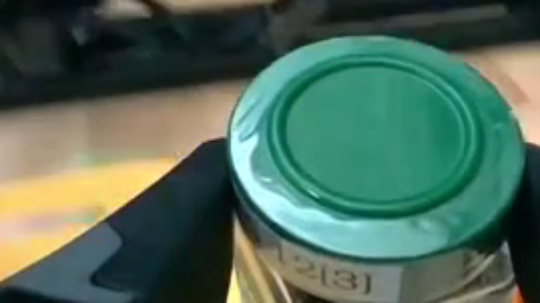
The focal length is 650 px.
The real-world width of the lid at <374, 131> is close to 4.1cm.
